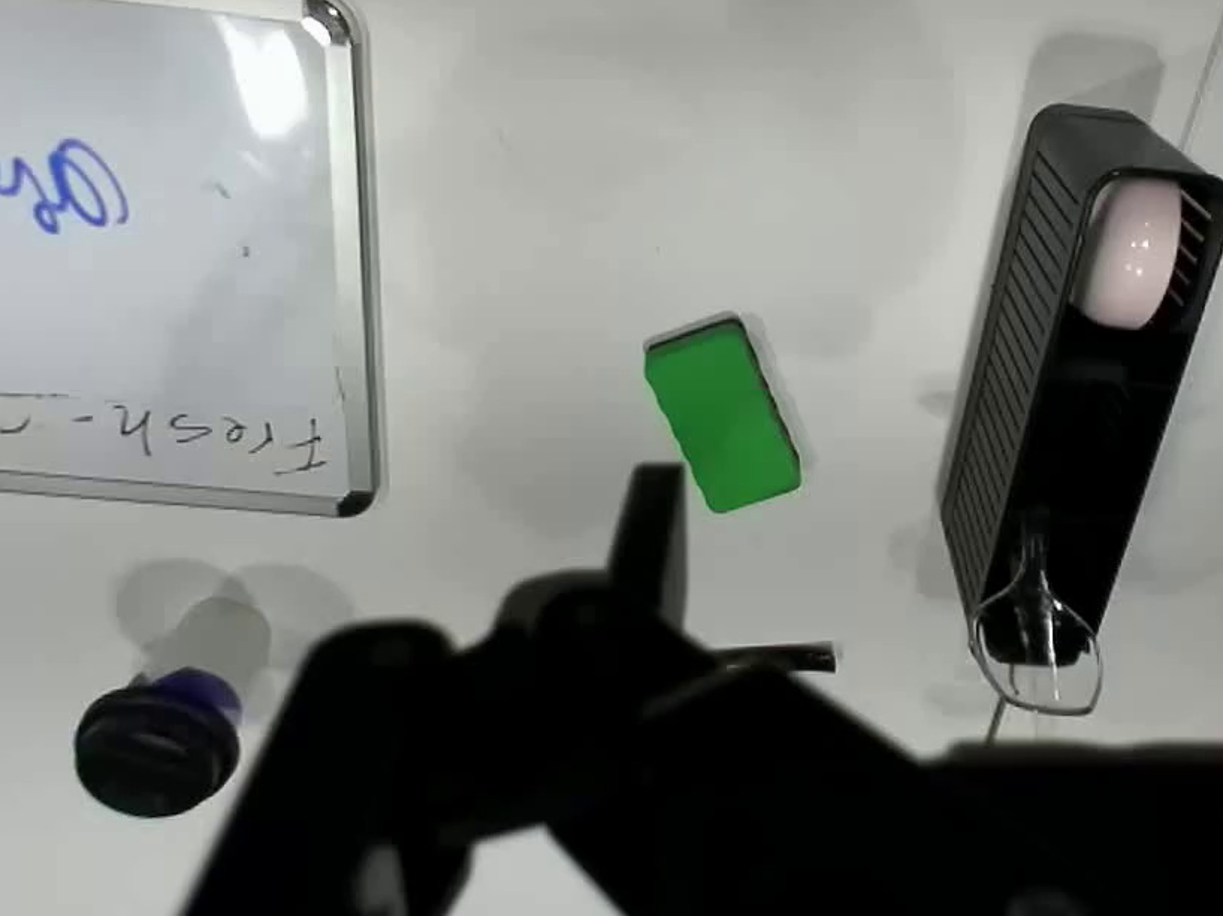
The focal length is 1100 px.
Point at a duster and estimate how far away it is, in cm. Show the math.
Pixel: (721, 414)
Edge pixels: (689, 325), (755, 503)
Size in the image = √((755 − 689)² + (503 − 325)²) = 190 px
True size ≈ 10.7 cm
Distance = focal length × true size ÷ size in the image = 1100 × 10.7 ÷ 190 = 61.9 cm
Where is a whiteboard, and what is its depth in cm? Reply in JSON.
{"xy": [91, 290], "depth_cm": 54.5}
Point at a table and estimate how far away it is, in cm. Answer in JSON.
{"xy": [553, 169], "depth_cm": 53.5}
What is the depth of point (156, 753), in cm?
56.1
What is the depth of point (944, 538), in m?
0.653
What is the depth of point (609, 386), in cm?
59.3
